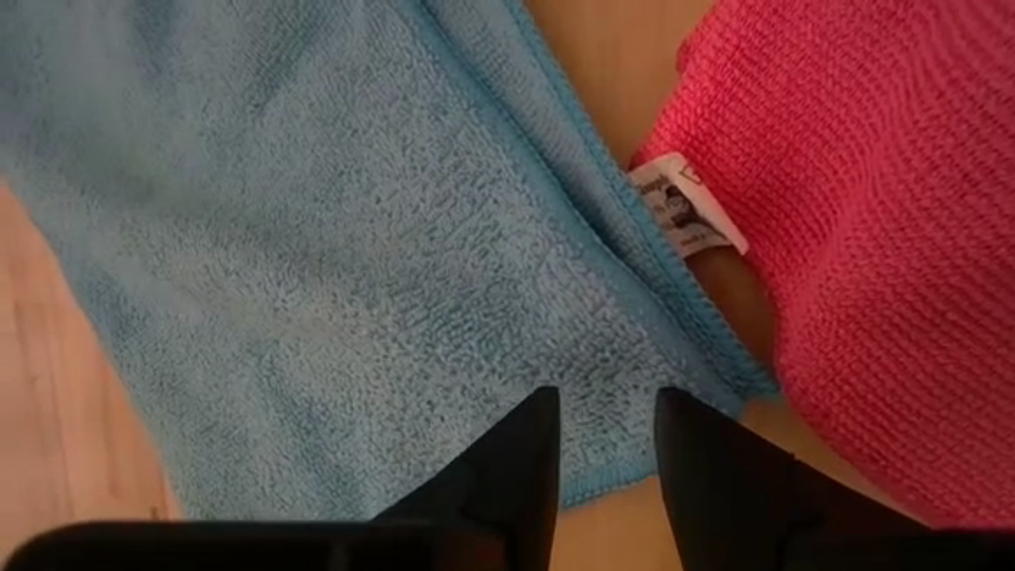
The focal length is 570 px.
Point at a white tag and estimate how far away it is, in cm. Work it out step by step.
Pixel: (691, 208)
Edges: (649, 162), (713, 246)
Size in the image = √((713 - 649)² + (246 - 162)²) = 106 px
True size ≈ 2.3 cm
Depth = focal length · true size / size in the image = 570 · 2.3 / 106 = 12.4 cm
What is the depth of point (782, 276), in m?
0.116
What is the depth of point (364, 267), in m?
0.162
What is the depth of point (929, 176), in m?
0.082
